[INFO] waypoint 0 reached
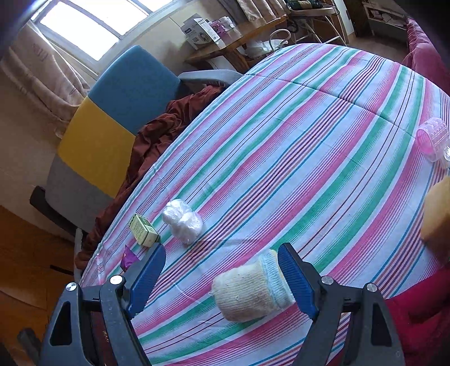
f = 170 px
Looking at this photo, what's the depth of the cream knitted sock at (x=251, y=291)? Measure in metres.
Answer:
0.126 meters
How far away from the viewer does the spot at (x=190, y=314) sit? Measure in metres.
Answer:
0.189 meters
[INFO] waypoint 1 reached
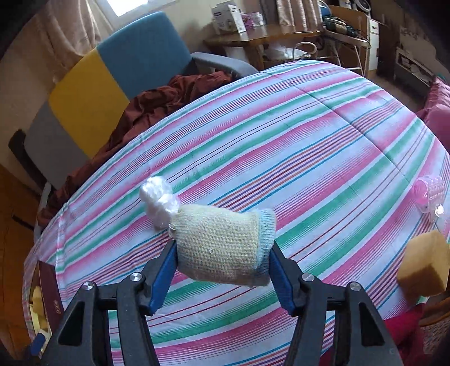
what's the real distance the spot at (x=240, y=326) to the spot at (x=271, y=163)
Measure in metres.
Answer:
0.193 meters
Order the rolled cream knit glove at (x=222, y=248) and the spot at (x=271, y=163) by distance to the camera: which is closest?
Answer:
the rolled cream knit glove at (x=222, y=248)
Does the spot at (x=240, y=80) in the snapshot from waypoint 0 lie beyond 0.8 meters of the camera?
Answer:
no
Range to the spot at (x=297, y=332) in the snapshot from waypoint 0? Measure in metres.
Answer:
0.115 meters
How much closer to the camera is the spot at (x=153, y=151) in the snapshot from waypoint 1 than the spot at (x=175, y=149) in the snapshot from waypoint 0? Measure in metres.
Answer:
0.072 meters
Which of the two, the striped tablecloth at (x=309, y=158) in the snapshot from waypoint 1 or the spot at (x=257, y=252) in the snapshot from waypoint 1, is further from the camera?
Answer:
the striped tablecloth at (x=309, y=158) in the snapshot from waypoint 1
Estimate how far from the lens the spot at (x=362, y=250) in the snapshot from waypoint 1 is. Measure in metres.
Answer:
0.127 meters
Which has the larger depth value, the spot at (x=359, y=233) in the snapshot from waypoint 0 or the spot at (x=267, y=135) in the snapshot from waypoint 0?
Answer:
the spot at (x=267, y=135) in the snapshot from waypoint 0
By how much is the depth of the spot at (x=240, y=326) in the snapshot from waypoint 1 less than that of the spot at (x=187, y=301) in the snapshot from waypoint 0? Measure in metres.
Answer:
0.069 meters
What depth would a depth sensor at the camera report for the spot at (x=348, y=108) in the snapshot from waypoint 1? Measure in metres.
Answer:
0.218 meters
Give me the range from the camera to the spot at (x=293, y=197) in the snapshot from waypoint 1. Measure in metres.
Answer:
0.183 meters
